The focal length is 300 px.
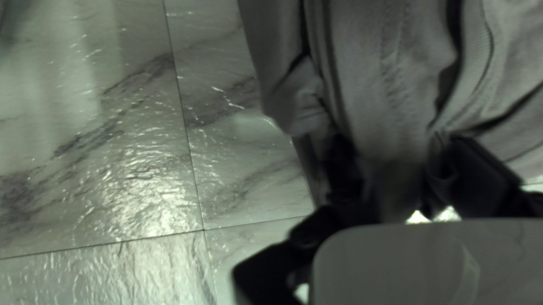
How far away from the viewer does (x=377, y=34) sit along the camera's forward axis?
0.416 feet

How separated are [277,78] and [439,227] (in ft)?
0.274

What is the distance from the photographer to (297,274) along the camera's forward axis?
3.75 inches

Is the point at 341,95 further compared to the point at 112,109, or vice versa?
the point at 112,109

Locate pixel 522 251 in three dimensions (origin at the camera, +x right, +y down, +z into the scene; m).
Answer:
(0.057, 0.021, 0.070)

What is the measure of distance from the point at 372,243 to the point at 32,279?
0.187m

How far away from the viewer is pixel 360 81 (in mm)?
130

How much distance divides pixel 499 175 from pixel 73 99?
19.2cm

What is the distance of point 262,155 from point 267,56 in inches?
2.10

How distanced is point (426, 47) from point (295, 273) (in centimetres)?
11.2

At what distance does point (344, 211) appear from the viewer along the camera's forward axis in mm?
104

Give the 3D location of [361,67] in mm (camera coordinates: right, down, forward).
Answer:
(37, -39, 128)

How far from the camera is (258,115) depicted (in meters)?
0.157

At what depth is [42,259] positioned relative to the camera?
0.540 ft

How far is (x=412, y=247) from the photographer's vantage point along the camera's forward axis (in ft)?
0.235

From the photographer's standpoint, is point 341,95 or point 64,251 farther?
point 64,251

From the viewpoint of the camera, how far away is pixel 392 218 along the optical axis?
5.64 inches

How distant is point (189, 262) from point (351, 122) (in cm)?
11.5

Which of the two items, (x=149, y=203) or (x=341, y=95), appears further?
(x=149, y=203)

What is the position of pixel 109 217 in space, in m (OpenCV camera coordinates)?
(-0.087, 0.031, 0.162)

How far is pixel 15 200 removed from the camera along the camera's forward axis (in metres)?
0.159
